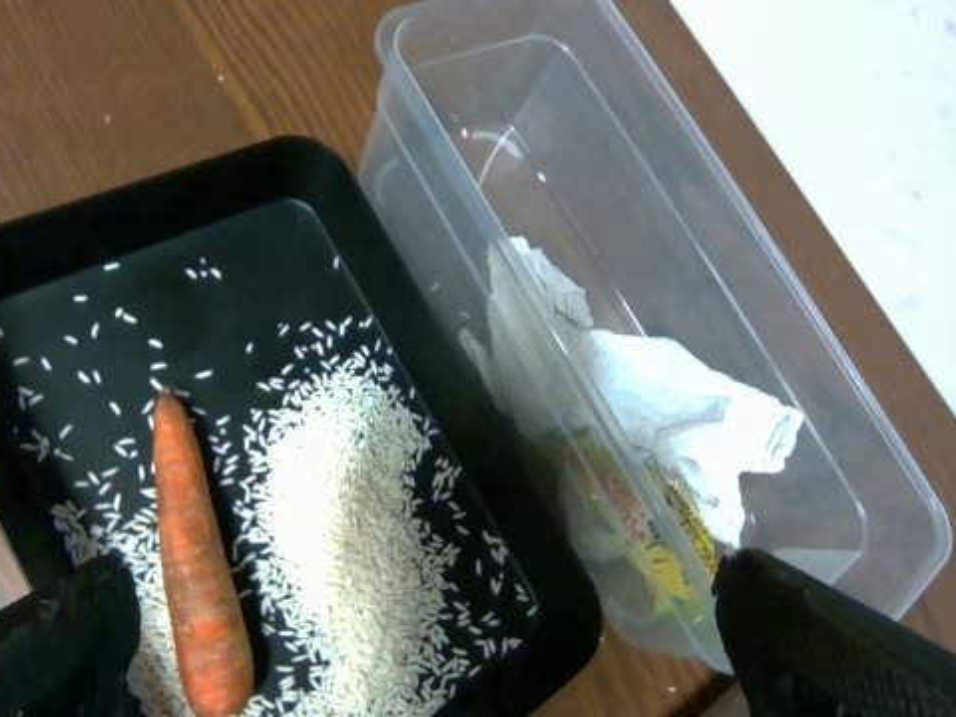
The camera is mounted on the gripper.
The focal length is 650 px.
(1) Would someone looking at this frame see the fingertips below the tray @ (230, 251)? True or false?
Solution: true
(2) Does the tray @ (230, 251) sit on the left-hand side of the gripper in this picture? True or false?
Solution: true
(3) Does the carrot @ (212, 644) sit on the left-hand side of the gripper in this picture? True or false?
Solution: true
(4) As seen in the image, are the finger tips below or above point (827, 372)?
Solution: below
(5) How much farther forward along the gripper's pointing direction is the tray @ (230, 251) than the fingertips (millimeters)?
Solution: about 238 millimeters
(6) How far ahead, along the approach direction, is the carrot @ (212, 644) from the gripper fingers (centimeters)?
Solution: about 9.7 centimeters
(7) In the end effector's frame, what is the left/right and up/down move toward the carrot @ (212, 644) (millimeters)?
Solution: left 78 millimeters, down 128 millimeters
